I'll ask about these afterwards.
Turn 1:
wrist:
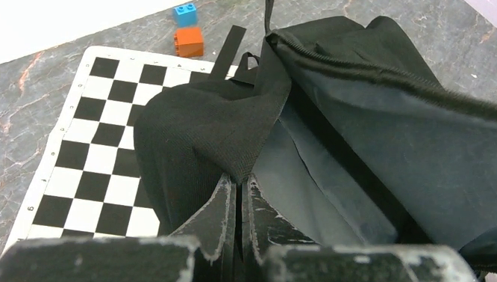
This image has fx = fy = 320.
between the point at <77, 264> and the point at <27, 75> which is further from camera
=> the point at <27, 75>
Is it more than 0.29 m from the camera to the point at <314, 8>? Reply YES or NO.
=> YES
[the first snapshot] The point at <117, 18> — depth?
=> 0.533 m
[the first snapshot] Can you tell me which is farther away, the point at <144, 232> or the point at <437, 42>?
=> the point at <437, 42>
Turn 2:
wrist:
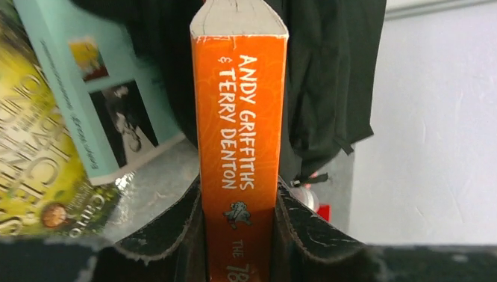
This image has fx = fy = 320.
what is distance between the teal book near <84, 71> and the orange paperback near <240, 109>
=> 0.166 m
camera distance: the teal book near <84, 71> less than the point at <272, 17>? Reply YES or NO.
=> NO
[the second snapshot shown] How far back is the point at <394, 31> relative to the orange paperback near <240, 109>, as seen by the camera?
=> 0.860 m
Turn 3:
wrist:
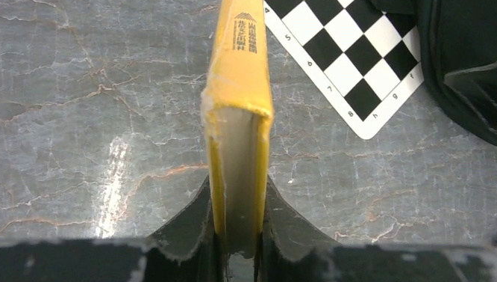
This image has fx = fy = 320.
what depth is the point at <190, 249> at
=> 0.068 m
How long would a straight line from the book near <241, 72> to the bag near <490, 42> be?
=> 0.400 m
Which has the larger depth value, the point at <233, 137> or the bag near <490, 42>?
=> the bag near <490, 42>
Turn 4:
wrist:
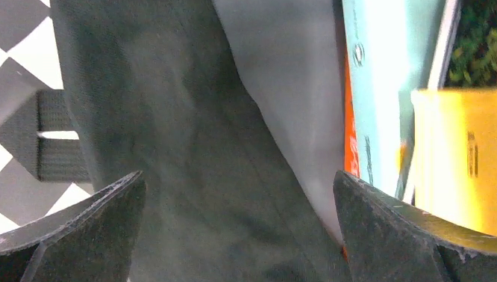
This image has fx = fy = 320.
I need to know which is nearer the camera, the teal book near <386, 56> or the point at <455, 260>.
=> the point at <455, 260>
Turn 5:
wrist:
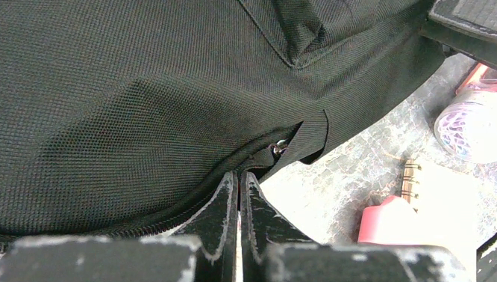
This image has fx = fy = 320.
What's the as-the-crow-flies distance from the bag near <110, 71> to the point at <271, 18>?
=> 0.090 m
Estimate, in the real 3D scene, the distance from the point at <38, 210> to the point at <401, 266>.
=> 0.113 m
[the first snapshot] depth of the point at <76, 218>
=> 0.385 m
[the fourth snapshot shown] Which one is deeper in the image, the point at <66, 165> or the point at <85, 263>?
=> the point at <66, 165>
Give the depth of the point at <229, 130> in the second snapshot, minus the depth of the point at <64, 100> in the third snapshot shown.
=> -0.207 m
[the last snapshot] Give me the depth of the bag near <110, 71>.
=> 0.122 m
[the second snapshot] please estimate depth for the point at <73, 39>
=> 0.203 m
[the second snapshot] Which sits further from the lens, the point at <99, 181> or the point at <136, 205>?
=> the point at <136, 205>
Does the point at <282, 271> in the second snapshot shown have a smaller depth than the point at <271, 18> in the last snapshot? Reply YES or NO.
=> YES
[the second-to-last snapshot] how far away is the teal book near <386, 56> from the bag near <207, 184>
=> 0.127 m
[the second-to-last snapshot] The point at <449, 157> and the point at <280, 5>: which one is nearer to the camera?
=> the point at <449, 157>
